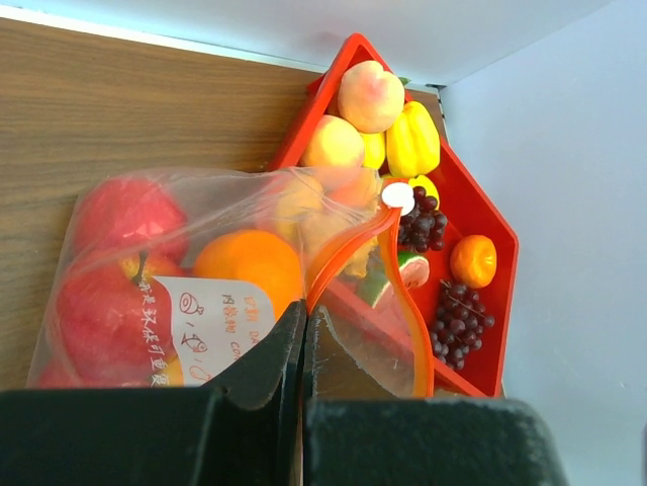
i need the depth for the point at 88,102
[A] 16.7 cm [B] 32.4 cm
[B] 32.4 cm
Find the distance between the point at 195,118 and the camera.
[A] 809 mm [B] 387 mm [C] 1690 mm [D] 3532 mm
[B] 387 mm
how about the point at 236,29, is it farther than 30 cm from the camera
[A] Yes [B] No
[A] Yes
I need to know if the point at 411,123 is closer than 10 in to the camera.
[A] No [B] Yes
[A] No
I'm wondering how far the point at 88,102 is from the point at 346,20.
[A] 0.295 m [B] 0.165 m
[A] 0.295 m
